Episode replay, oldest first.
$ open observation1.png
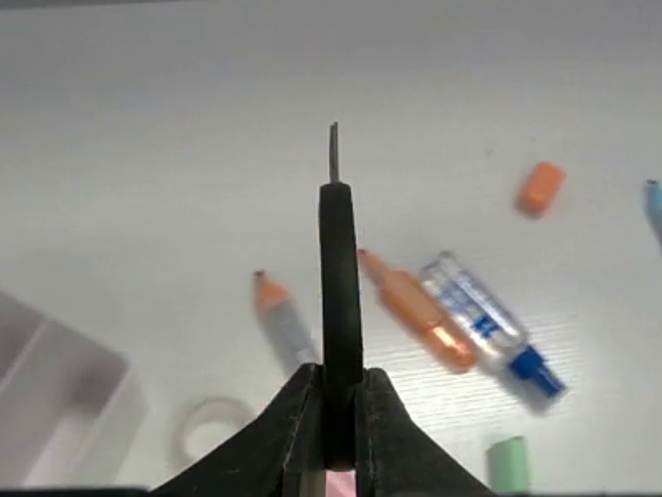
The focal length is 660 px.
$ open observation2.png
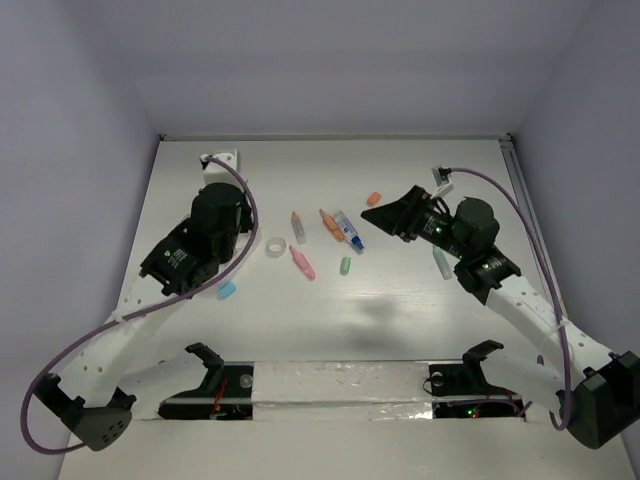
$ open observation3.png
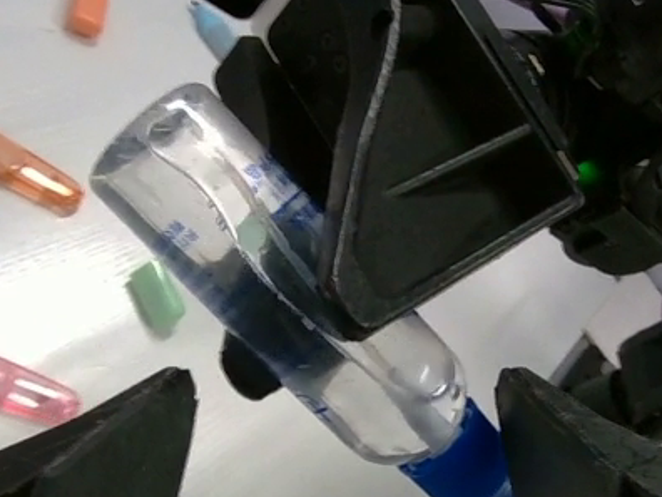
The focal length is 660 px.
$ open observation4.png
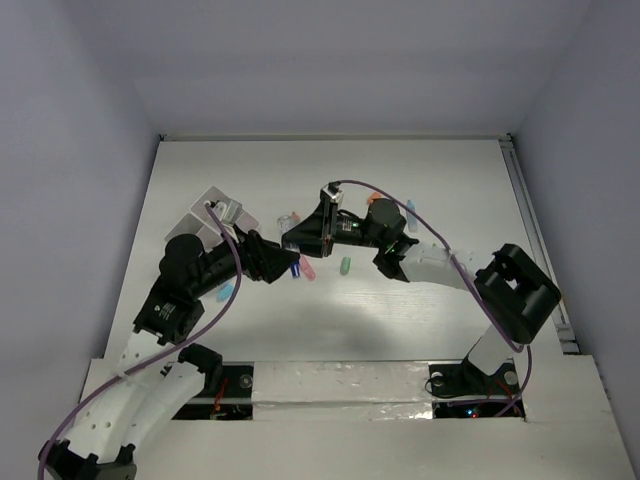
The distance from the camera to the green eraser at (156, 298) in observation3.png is 0.42 meters.
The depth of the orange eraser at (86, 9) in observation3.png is 0.50 meters.
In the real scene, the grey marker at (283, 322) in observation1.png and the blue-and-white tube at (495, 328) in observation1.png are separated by 0.15 meters, point to point.
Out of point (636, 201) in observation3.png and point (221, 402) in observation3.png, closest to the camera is point (636, 201) in observation3.png.
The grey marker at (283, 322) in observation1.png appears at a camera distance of 0.45 meters.
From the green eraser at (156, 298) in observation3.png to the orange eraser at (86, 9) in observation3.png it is 0.23 meters.
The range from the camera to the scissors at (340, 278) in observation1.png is 0.14 meters.
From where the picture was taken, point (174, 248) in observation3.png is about 0.13 meters away.
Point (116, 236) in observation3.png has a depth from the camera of 0.44 meters.
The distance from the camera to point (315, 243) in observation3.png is 0.13 meters.
